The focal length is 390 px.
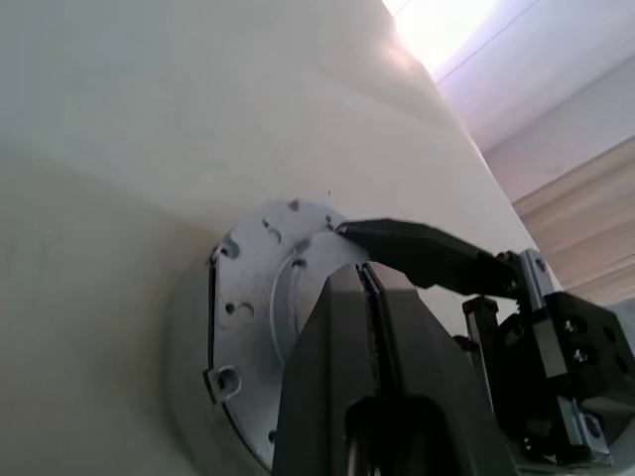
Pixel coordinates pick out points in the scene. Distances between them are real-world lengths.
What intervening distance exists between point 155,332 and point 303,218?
6.2cm

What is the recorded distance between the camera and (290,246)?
12.9 cm

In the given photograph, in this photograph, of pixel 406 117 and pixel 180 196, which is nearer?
pixel 180 196

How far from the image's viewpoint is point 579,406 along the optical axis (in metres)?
0.11

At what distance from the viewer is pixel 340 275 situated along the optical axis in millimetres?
97

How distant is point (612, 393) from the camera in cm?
11.1

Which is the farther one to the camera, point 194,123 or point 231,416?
point 194,123

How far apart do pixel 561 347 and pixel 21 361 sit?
0.15m

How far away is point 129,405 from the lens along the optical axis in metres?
0.11

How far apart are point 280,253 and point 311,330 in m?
0.05

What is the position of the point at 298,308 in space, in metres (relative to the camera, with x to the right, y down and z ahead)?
(-0.007, 0.019, 0.114)

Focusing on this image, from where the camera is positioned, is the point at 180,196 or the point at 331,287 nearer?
the point at 331,287

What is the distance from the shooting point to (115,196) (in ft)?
0.44

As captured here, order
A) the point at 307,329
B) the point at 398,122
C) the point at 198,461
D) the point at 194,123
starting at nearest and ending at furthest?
the point at 307,329
the point at 198,461
the point at 194,123
the point at 398,122

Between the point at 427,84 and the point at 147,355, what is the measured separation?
1.884 feet

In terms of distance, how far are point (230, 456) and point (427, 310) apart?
0.06m

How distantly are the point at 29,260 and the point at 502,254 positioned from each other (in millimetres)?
165

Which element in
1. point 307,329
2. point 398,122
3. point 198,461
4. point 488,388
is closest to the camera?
point 307,329

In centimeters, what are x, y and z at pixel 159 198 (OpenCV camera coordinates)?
(-6.2, -1.7, 14.7)

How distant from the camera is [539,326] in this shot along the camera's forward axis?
13.2cm

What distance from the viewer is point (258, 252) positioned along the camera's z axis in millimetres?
118

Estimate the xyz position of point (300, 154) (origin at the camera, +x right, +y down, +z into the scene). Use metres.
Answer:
(-0.013, -0.053, 0.235)

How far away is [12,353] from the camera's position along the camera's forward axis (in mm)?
94
